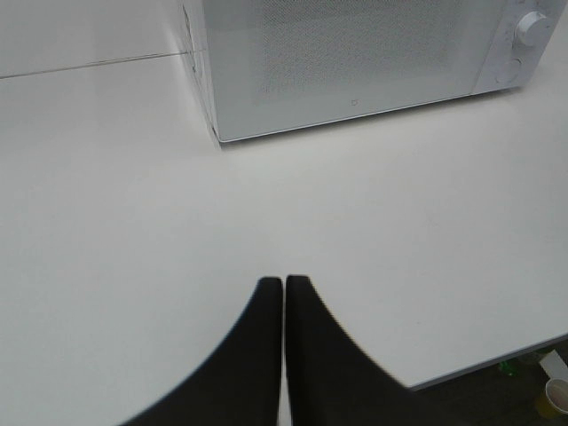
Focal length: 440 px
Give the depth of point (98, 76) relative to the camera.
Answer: Roughly 0.63 m from the viewpoint.
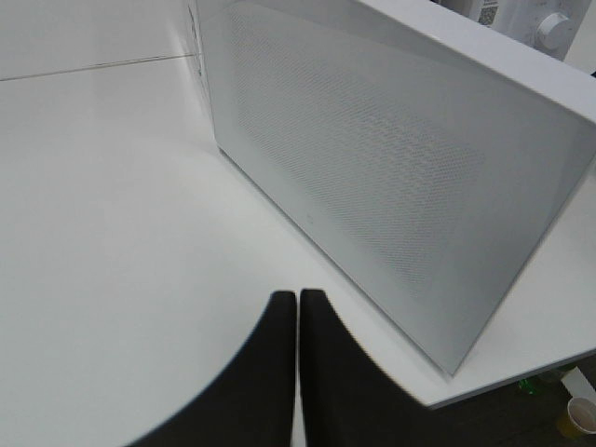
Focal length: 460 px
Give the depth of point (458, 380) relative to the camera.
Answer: Roughly 0.36 m from the viewpoint.
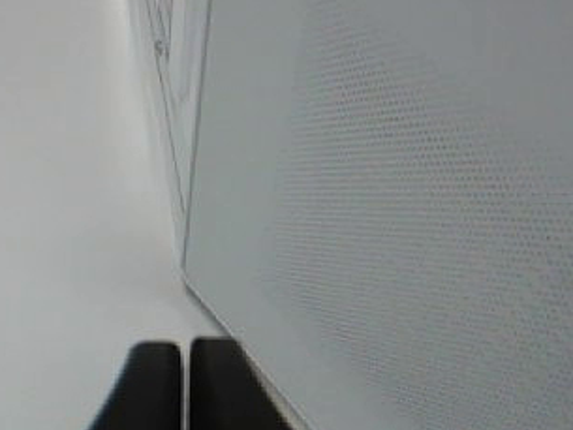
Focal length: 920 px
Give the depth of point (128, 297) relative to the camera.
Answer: Roughly 0.41 m from the viewpoint.
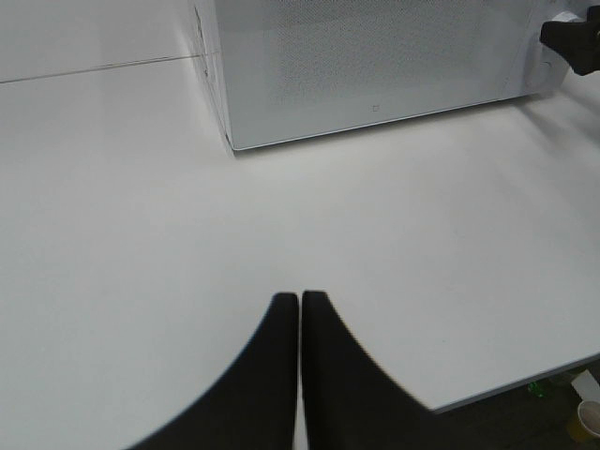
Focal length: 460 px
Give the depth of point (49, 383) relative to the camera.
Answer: Roughly 0.36 m from the viewpoint.
